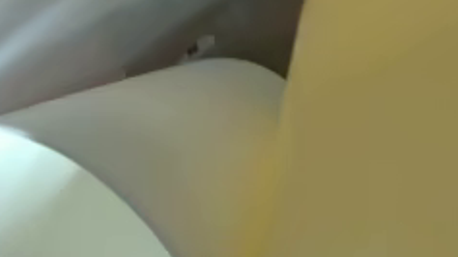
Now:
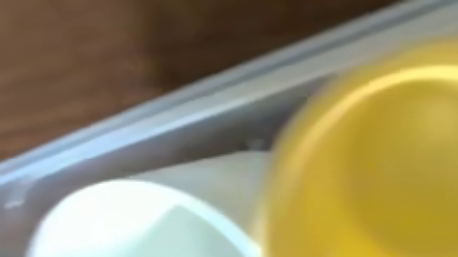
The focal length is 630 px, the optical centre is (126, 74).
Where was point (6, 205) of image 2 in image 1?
out of view
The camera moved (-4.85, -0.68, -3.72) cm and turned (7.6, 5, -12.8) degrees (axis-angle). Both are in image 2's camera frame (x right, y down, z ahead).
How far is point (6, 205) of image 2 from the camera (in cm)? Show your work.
Match in image 1: out of view, so can't triangulate
Depth ≈ 16.1 cm
